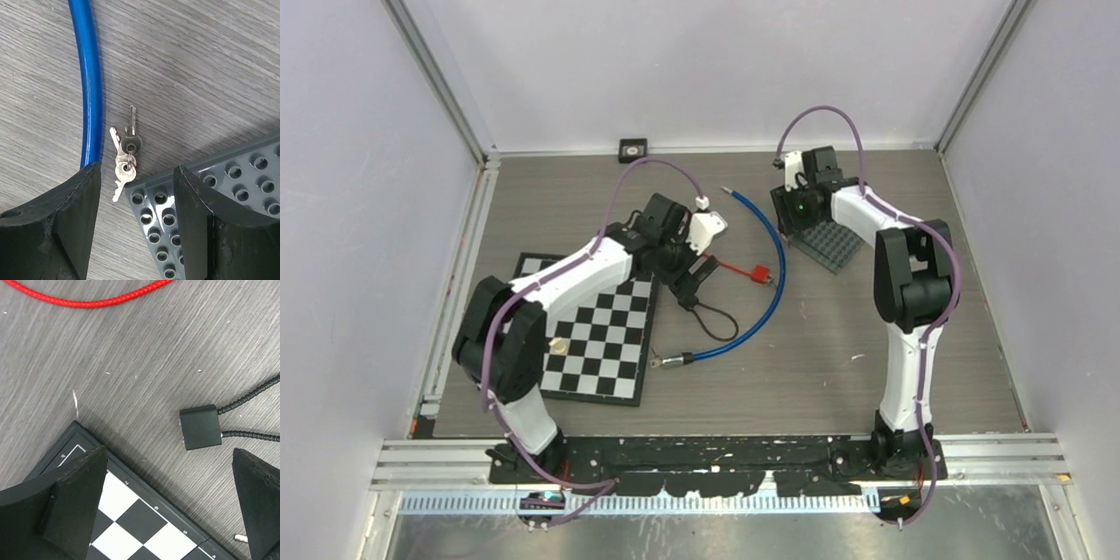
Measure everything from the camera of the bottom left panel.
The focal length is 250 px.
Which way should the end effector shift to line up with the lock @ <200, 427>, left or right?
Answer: Right
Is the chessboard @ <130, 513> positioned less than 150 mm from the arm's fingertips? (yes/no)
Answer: Yes
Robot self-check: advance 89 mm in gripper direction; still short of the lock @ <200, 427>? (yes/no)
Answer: No
